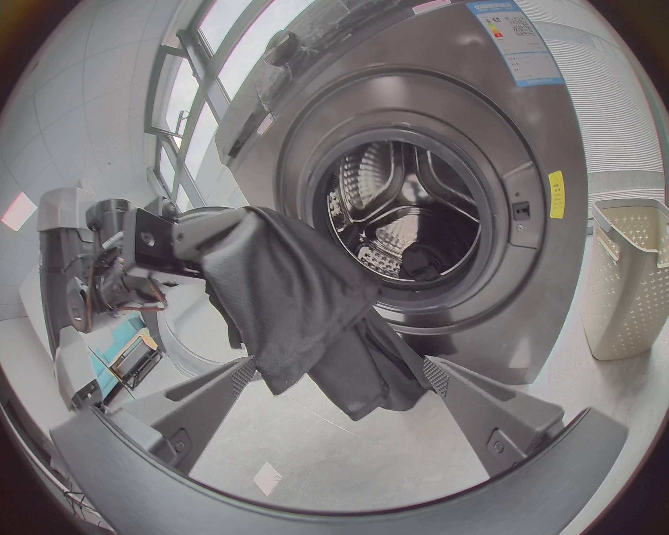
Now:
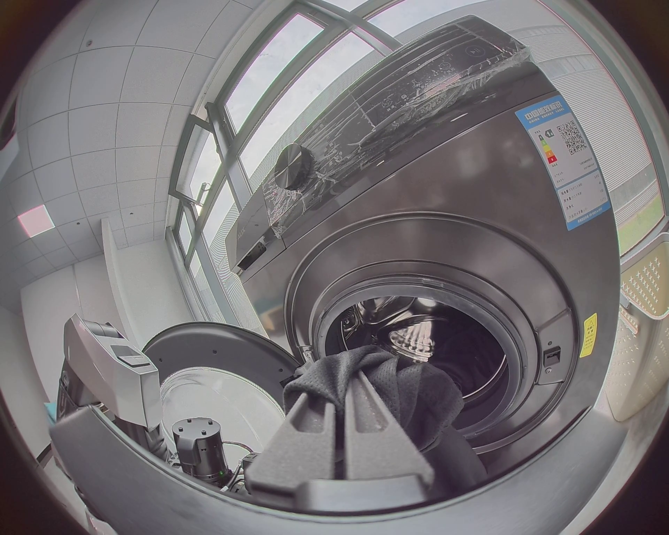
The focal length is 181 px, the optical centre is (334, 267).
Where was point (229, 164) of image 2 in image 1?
[207, 85]
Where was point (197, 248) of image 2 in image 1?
[181, 182]
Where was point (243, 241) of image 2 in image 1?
[232, 128]
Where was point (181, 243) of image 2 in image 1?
[164, 181]
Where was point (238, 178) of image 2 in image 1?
[219, 98]
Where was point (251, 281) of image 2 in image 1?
[241, 167]
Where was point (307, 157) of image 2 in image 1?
[293, 38]
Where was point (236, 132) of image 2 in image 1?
[213, 52]
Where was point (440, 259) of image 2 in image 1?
[409, 106]
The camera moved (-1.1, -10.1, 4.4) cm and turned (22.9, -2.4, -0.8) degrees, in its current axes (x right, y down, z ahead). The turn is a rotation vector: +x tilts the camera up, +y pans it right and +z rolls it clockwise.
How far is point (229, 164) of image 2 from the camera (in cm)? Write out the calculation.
Match in image 1: (207, 85)
Lens distortion: too large to triangulate
Depth by eye ≈ 141.2 cm
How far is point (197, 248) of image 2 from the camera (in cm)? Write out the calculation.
Match in image 1: (181, 182)
Lens distortion: too large to triangulate
Depth by eye ≈ 237.1 cm
